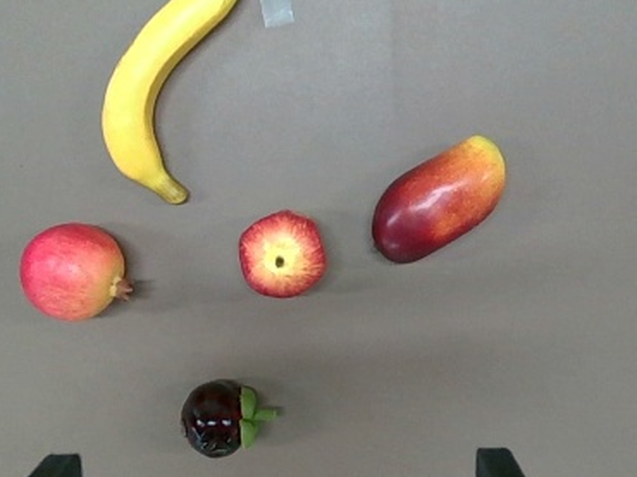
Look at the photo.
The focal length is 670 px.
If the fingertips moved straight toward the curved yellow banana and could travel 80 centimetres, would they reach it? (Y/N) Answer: Y
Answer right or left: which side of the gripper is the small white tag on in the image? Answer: left
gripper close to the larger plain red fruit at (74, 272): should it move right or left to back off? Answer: right
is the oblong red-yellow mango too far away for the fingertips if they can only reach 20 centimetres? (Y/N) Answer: Y
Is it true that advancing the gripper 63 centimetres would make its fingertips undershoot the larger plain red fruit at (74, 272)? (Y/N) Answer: N
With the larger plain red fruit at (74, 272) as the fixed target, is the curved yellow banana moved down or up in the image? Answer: down
